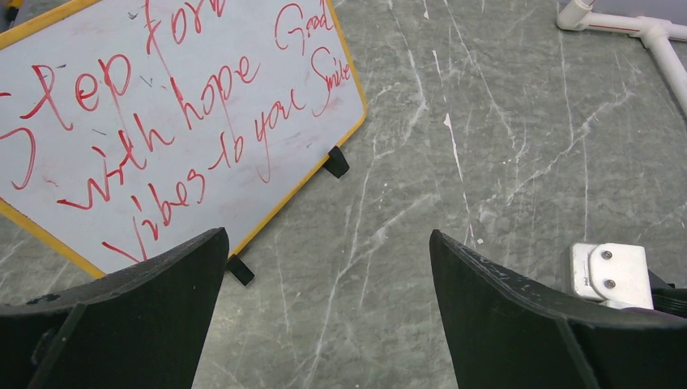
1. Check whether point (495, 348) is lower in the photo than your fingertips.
Yes.
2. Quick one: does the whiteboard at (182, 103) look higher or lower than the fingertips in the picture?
Higher.
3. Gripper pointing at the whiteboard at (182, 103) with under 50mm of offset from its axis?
no
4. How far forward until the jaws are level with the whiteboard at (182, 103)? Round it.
Approximately 5in.
